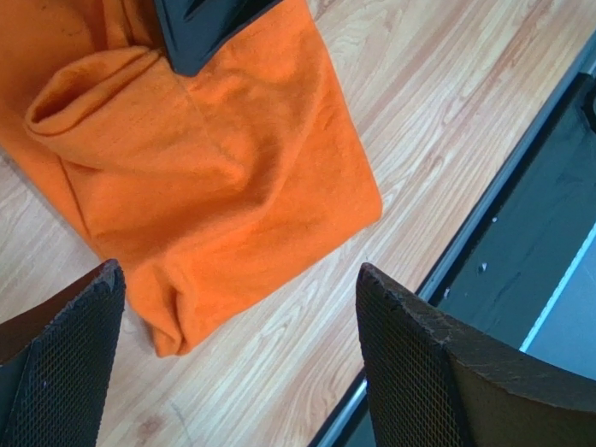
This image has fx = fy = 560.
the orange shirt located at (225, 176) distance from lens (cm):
29
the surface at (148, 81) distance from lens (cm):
25
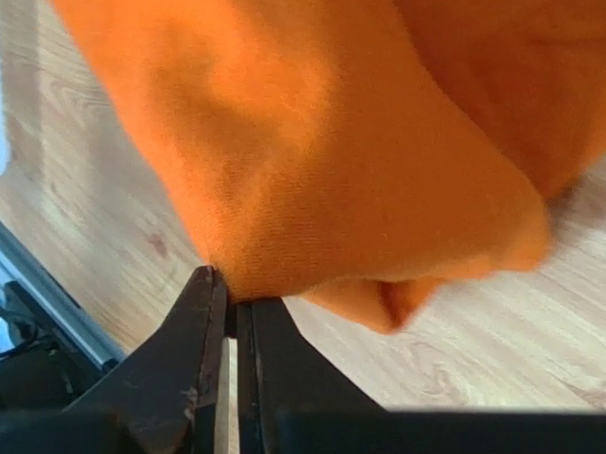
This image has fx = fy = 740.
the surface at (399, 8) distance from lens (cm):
25
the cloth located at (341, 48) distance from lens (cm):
14
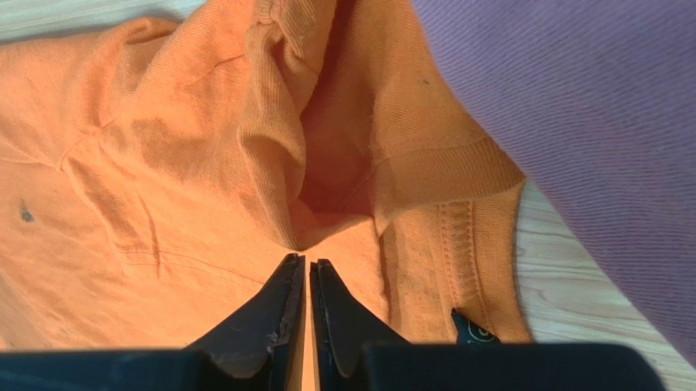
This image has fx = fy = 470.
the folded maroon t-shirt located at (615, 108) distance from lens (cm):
7
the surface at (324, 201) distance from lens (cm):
16
